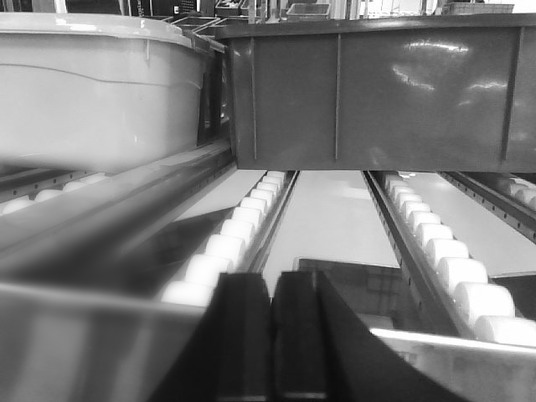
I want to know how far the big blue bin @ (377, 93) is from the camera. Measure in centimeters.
about 48.1 cm
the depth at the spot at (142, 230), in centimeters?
about 30.9 cm
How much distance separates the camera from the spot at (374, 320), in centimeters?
about 112.7 cm
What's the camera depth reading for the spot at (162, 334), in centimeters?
about 13.7 cm
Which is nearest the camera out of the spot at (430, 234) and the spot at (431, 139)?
the spot at (430, 234)
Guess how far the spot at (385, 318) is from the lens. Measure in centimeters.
about 117.2 cm
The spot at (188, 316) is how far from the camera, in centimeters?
about 13.7 cm
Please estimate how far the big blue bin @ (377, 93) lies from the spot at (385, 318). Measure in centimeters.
about 86.5 cm
